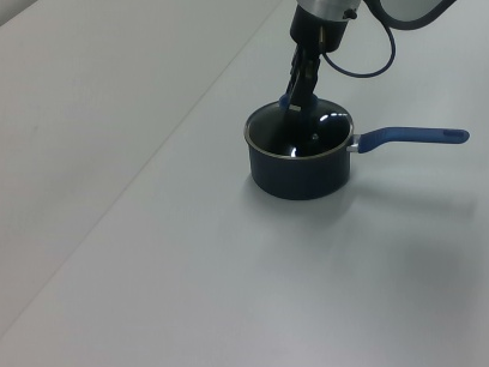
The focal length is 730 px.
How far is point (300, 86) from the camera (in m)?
1.001
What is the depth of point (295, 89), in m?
1.005
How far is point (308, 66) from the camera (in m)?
1.007
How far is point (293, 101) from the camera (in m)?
1.020
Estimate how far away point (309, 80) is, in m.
0.993
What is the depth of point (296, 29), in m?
0.997
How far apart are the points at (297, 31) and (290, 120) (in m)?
0.135
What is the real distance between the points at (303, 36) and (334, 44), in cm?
4.6
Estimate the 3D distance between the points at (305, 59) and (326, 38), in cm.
4.2
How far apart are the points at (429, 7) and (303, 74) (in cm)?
21.4
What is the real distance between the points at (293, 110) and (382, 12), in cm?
24.3
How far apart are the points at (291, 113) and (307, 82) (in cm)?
7.5
